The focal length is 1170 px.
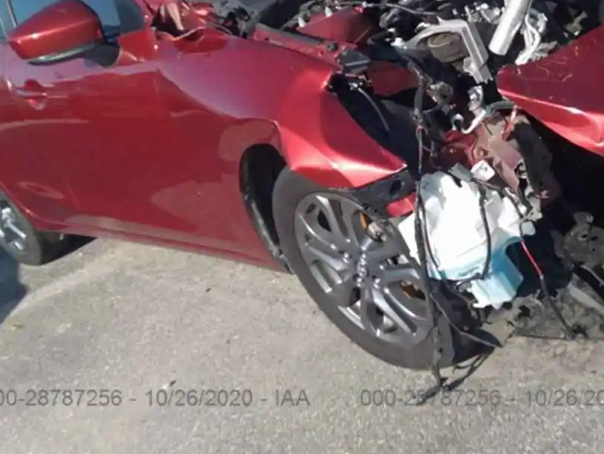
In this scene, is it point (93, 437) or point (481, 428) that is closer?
point (481, 428)

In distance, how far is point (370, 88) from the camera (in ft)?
10.8

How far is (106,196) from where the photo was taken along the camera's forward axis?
16.0 feet

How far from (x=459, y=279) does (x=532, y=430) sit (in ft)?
1.52

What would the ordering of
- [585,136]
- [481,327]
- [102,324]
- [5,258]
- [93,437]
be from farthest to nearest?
[5,258] > [102,324] > [93,437] > [481,327] > [585,136]

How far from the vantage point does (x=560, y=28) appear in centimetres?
325

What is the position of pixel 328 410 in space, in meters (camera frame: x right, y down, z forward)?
(0.08, 0.58, 3.76)

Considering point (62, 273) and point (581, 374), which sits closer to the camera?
point (581, 374)

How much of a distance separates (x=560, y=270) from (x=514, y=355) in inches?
16.9

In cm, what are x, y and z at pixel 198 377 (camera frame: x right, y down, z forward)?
(-38, 55, 436)

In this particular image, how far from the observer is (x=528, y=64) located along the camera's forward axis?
3.05 m

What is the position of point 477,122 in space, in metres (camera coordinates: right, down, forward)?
(0.49, -0.29, 3.22)

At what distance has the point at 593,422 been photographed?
126 inches

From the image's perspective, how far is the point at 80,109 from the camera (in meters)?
4.63

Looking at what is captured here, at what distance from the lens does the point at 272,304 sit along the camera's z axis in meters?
4.61

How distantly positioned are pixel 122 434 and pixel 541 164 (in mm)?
1894

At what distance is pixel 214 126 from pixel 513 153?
112cm

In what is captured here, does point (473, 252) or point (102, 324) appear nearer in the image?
point (473, 252)

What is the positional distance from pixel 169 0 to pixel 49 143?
1319 mm

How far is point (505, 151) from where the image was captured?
3.15 m

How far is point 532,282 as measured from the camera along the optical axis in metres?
3.33

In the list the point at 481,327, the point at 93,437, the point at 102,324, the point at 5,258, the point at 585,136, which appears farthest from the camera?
the point at 5,258

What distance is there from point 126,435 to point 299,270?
35.6 inches
